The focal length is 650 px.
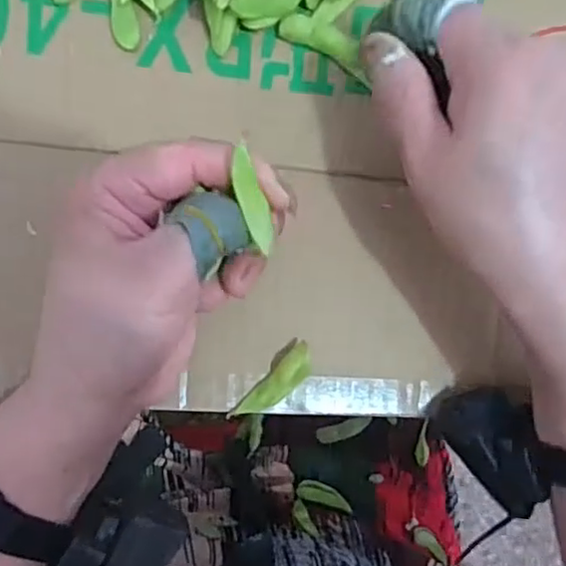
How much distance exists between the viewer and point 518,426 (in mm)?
292

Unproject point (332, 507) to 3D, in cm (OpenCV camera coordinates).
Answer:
(3.9, 18.0, 49.6)

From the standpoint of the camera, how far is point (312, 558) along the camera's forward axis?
409 millimetres

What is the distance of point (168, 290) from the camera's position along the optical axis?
22.8 cm

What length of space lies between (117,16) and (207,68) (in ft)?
0.146

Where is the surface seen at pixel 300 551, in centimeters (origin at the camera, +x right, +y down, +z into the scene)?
(1.2, 18.2, 41.6)

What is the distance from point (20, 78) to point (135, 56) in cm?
5.1

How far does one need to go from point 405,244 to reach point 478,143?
0.081m

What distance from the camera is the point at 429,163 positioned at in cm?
26.0

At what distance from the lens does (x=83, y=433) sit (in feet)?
0.785

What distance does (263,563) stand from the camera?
397mm

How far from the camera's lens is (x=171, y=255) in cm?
22.7

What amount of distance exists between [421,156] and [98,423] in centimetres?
16.1

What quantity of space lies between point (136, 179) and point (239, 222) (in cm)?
4.0

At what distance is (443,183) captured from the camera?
258 mm

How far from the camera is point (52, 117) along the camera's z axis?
30.3 centimetres

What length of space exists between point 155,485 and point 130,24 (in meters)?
0.341

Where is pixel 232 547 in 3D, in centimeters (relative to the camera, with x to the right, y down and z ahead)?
(-3.4, 17.7, 40.9)
